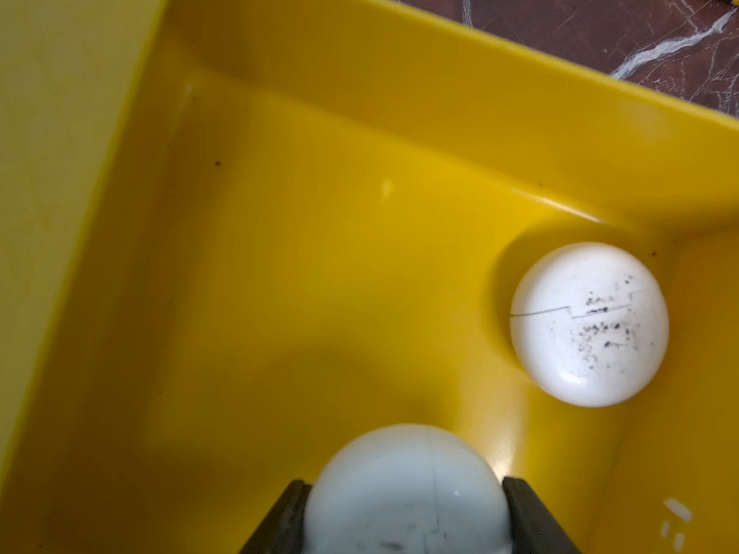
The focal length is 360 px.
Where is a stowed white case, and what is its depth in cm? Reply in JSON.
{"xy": [589, 323], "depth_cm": 10.9}
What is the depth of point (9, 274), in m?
0.065
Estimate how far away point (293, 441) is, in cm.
12.9
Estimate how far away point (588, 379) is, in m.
0.109
